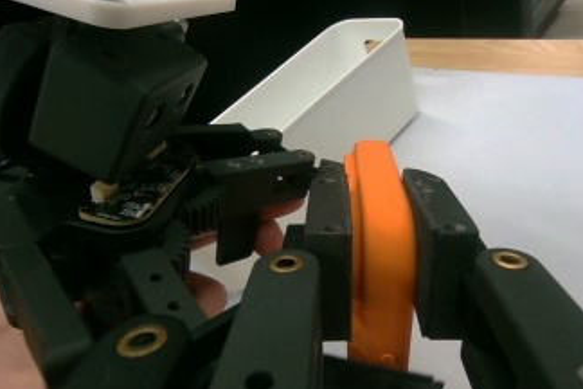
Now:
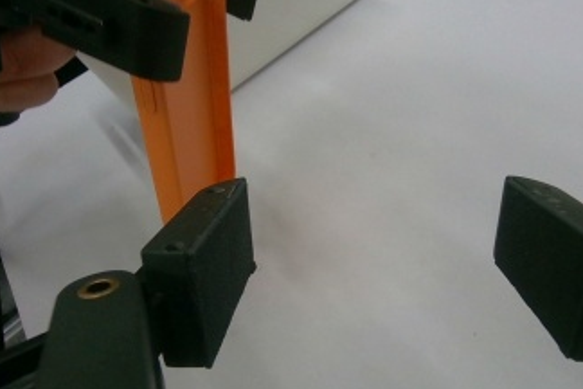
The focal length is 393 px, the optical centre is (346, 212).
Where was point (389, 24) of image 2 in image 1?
[454, 145]
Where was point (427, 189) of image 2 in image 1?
hidden
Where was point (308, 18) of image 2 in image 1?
hidden
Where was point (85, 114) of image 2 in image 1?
hidden
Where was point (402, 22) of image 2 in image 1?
[467, 142]
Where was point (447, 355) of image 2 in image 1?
out of view
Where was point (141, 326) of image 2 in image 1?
on the gripper
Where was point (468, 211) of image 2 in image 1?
out of view
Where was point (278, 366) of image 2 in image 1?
out of view
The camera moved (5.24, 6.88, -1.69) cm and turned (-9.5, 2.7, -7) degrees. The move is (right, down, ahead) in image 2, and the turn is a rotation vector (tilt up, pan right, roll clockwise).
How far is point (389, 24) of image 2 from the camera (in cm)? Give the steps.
Match in image 1: (454, 145)
Lens distortion: small
Without the rotation = (454, 145) rotated by (9.5, -2.7, 7) degrees = (450, 90)
Parallax in y = 90 - 24 = 66 px
Pixels from centre = 90 - 212 = -122 px
Depth = (focal length * move down - pixels from centre * move ahead) / parallax = (393 * 6.88 - (-122) * (-1.69)) / 66 = (2703.84 - 206.18) / 66 = 2497.66 / 66 = 37.8 cm
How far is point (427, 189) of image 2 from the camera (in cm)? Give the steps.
Match in image 1: hidden, so can't triangulate
Depth by eye ~ 24.5 cm
